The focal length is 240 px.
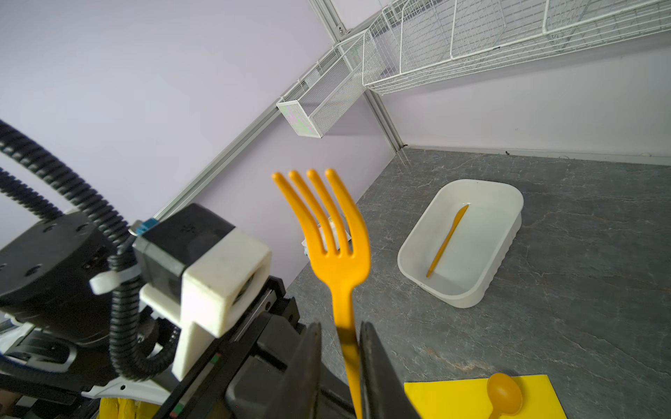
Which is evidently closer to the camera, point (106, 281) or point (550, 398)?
point (106, 281)

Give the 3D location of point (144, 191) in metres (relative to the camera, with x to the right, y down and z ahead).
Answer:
(-0.457, -0.021, 0.550)

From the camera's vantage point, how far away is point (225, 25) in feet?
1.874

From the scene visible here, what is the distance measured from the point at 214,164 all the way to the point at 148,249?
0.573 m

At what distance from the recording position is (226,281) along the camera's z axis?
0.299ft

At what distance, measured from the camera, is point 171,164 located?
0.568 m

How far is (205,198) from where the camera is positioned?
0.614 m

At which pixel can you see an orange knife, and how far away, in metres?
(444, 245), 0.514 metres

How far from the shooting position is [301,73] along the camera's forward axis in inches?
26.84

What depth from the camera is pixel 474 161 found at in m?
0.625

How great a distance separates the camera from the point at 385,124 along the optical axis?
0.856 metres

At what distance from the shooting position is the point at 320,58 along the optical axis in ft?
2.302

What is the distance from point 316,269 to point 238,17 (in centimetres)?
70.5

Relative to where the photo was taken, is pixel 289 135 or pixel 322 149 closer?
pixel 289 135

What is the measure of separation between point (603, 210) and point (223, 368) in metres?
0.573

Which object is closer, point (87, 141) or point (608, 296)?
point (608, 296)

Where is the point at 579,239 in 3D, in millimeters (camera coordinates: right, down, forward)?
(395, 59, 387)

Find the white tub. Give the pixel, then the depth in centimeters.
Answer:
[461, 301], 38.5 centimeters

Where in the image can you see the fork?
(339, 254)

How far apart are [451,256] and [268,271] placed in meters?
0.467
